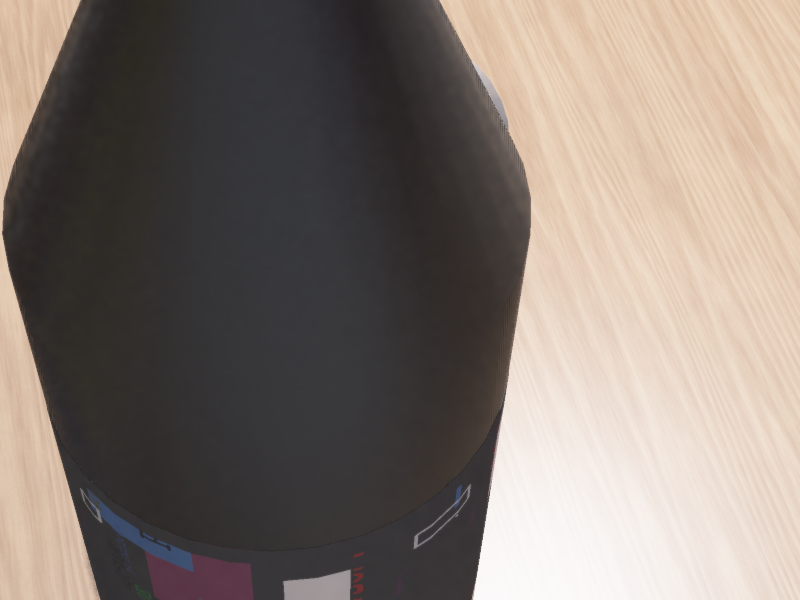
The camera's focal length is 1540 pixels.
How far is the spot at (142, 274) from me, looking through this camera, in cm? Tell me briefly. 19.2 centimetres from the camera.
What is the distance between the spot at (361, 474) and the spot at (424, 31), measured point to point, in cm? Tell me briefly. Roughly 6.4 centimetres.
What's the range from the camera to the spot at (273, 440), in cm? Tell me briefly. 20.4 centimetres, roughly.
which one is more distant the spot at (740, 98) or the spot at (361, 474)
Tell me briefly. Probably the spot at (740, 98).
In this picture, how far from the camera is the spot at (297, 28), in cm? Tell me briefly. Looks like 17.4 centimetres.
distance from camera to the spot at (424, 31), in cm? Answer in a sentence. It's roughly 18.9 centimetres from the lens.
The spot at (545, 163): more than 26 centimetres from the lens or not? Write 1 for yes and 0 for no. 1
How far does the spot at (740, 98) sit from the spot at (297, 28), in cm? Answer in a sentence. I get 34.7 centimetres.
